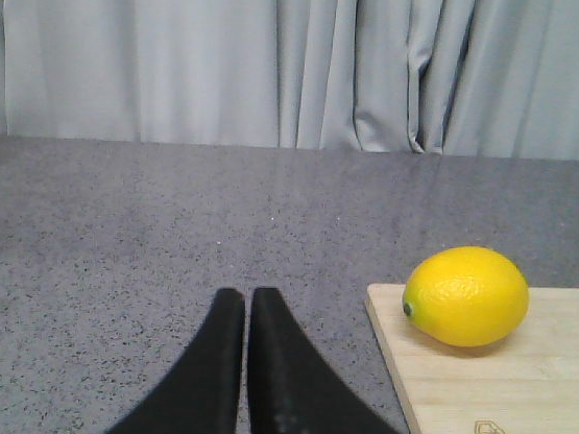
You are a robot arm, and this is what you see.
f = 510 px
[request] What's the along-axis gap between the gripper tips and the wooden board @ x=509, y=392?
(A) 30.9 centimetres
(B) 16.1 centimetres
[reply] B
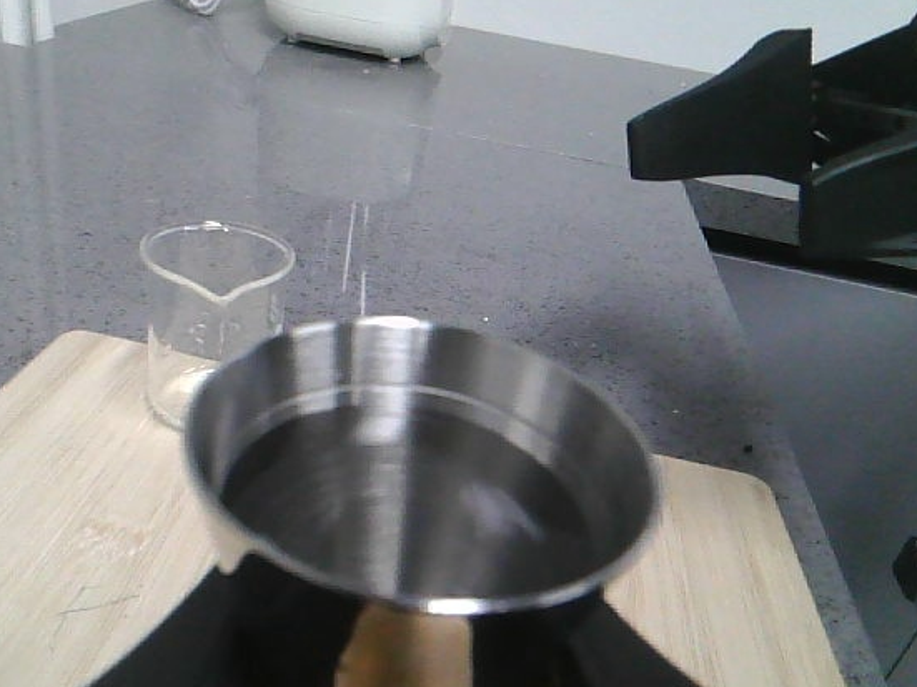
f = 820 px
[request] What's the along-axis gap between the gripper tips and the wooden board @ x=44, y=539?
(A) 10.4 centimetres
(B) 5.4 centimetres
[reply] A
